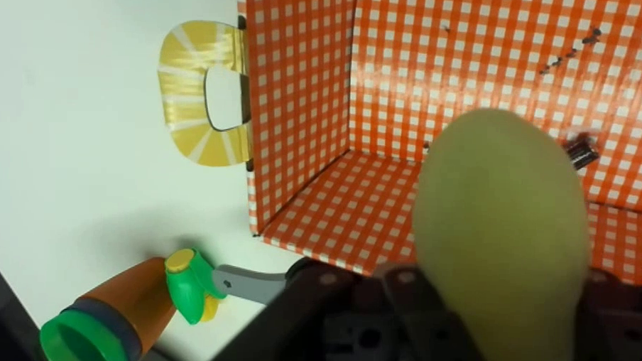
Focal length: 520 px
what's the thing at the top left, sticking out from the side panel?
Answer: It's a yellow and white loop-shaped handle.
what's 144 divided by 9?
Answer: 144 divided by 9 is 16.
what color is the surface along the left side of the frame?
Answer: white
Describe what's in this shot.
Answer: A blurry pale yellow-green rounded object is close to the camera in front of an open container lined in orange-red and white checks, with a yellow handle and an orange and green toy-like item on the white surface to the left.
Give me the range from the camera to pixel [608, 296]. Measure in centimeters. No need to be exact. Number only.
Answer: 12
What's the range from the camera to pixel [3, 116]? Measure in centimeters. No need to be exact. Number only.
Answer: 53
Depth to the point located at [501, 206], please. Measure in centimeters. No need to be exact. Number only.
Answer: 12
